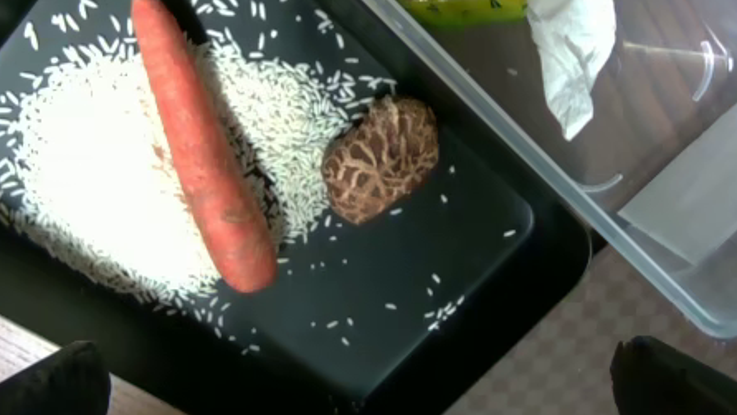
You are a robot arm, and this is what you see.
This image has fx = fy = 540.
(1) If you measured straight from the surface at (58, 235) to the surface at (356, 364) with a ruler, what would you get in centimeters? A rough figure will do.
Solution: around 17cm
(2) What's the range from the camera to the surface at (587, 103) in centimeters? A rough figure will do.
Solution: around 25cm
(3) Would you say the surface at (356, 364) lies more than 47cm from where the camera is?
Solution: no
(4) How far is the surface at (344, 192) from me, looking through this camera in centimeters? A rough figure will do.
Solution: around 24cm
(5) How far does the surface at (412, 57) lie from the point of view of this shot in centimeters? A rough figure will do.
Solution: around 23cm
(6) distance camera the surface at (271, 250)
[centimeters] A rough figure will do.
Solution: around 25cm
